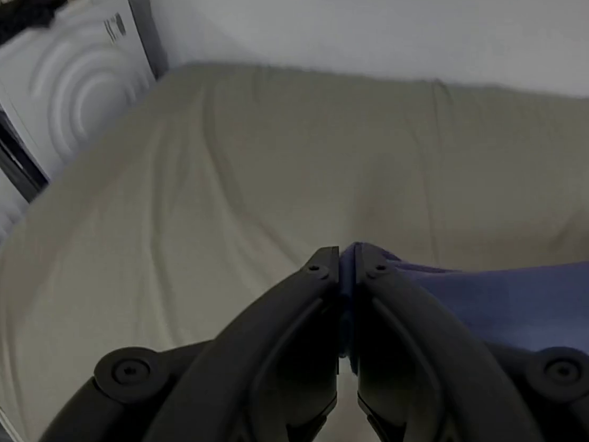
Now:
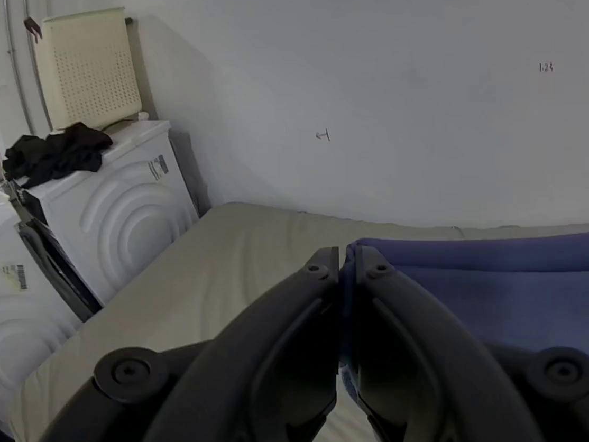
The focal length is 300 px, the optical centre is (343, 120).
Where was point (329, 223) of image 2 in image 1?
[301, 73]
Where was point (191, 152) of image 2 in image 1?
[150, 17]
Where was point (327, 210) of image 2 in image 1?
[297, 66]
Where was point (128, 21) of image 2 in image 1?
out of view
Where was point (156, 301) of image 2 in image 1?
[107, 164]
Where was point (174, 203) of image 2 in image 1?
[130, 67]
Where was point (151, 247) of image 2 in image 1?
[106, 118]
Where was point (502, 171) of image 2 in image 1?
[489, 26]
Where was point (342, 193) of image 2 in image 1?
[315, 45]
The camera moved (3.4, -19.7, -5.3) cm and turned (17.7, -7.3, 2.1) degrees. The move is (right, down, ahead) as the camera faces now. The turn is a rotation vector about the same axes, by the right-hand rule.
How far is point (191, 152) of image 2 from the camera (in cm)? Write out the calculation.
In image 1: (150, 17)
Lens distortion: too large to triangulate
Depth ~ 127.5 cm
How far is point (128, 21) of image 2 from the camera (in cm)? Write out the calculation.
In image 1: out of view, so can't triangulate
Depth ~ 115.7 cm
